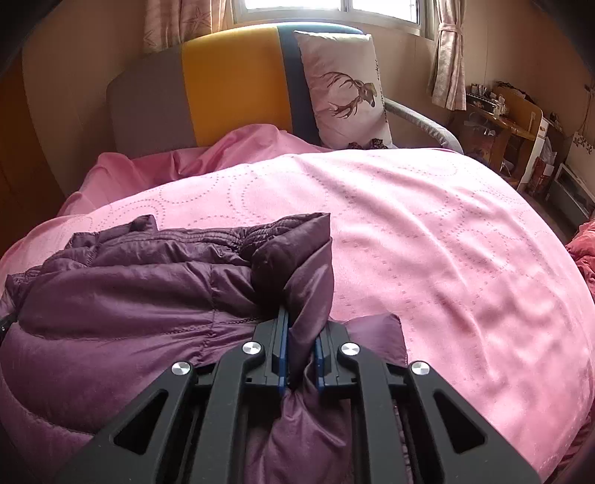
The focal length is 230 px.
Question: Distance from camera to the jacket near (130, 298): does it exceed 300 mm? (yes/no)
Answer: no

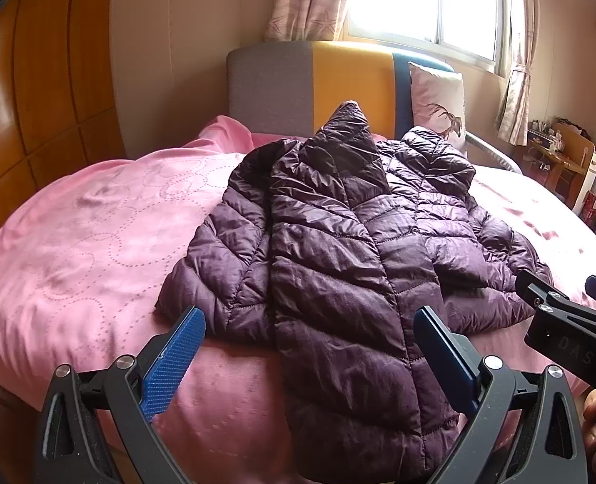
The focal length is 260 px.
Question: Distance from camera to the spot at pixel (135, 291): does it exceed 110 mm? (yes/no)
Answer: yes

